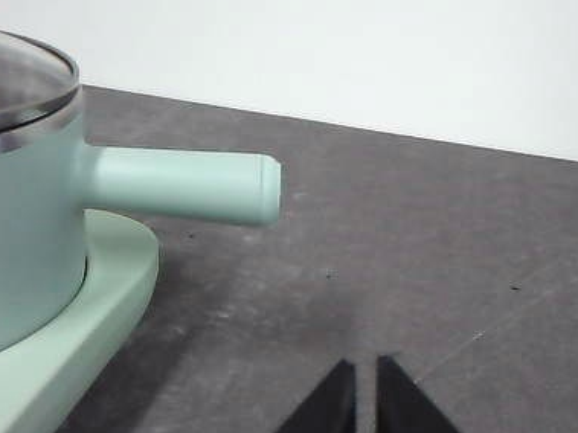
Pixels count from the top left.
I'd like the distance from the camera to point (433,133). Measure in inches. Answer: 28.7
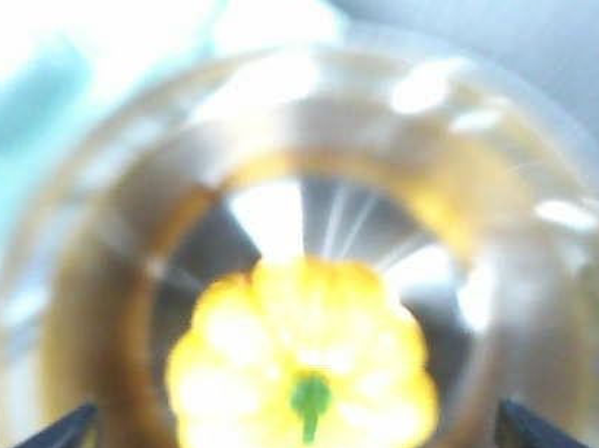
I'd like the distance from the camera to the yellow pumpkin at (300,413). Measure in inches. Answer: 7.0
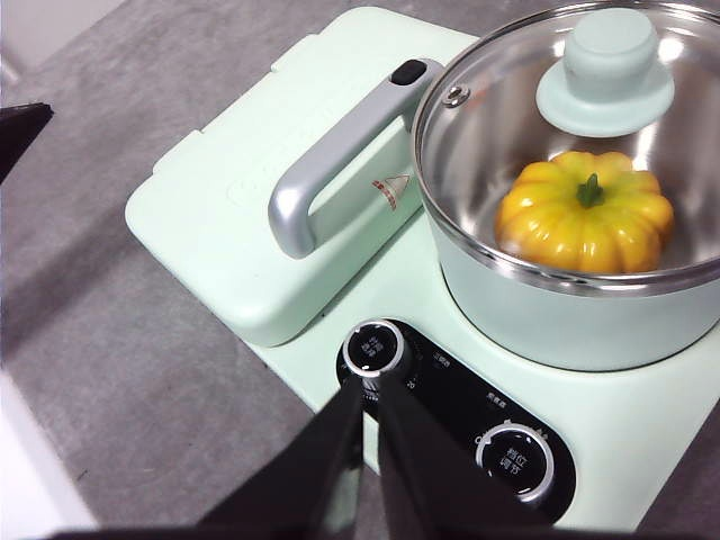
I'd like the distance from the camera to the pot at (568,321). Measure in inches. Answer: 8.2
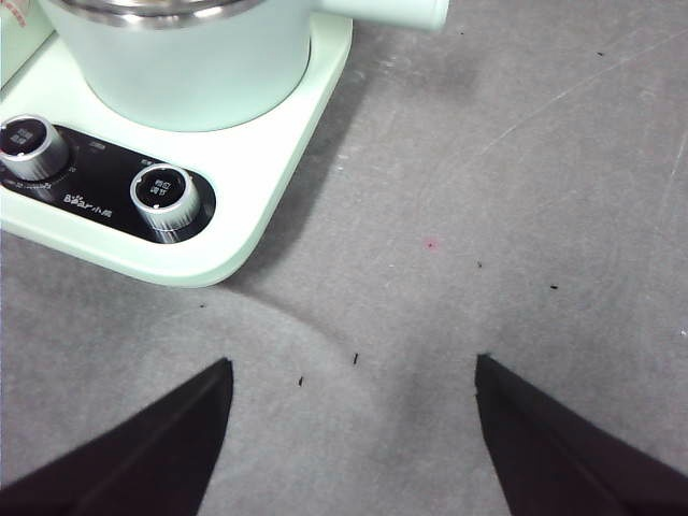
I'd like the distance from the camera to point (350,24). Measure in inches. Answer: 14.3
